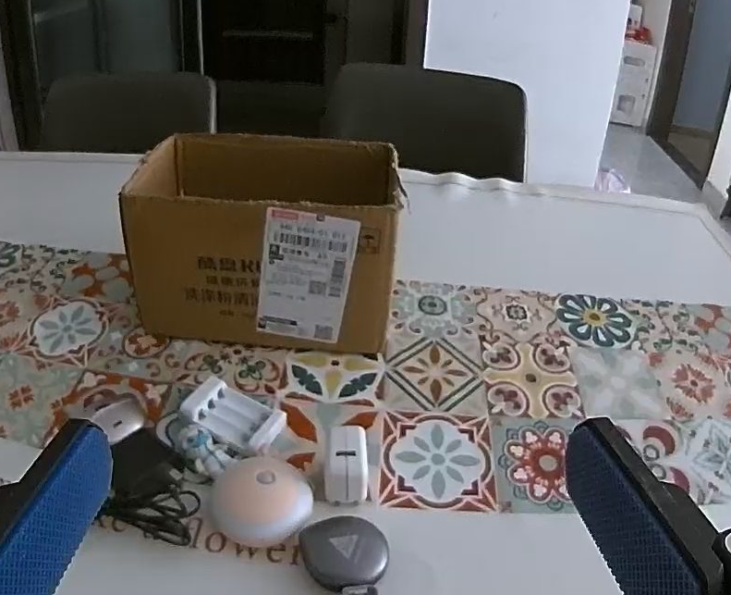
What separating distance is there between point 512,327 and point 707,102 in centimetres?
376.6

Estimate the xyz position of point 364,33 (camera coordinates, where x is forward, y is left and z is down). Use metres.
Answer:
(1.721, -0.004, -0.856)

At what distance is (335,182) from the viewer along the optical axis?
563mm

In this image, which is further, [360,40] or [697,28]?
[697,28]

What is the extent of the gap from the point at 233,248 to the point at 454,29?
1311 millimetres

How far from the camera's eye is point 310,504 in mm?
376

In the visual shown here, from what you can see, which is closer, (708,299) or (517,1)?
(708,299)

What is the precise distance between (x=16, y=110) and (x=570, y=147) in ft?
6.533

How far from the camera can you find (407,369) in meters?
0.520

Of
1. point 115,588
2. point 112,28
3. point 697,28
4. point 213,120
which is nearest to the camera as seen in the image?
point 115,588

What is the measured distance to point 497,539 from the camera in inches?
14.92

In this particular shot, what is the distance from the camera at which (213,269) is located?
0.470m

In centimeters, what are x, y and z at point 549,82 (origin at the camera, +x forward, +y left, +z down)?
(156.5, -56.0, -63.5)

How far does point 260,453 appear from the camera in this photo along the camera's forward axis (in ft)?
1.384

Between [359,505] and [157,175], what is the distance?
358 millimetres

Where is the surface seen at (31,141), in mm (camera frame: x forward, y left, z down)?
(1868, 1285, -590)

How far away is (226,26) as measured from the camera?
3.265 m

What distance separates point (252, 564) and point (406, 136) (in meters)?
0.824

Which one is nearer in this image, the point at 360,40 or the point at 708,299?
the point at 708,299

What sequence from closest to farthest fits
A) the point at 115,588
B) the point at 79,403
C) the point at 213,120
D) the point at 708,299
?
the point at 115,588, the point at 79,403, the point at 708,299, the point at 213,120

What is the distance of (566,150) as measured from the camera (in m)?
1.692

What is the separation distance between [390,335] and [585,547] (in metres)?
0.274

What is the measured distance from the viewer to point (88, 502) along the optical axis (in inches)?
3.92
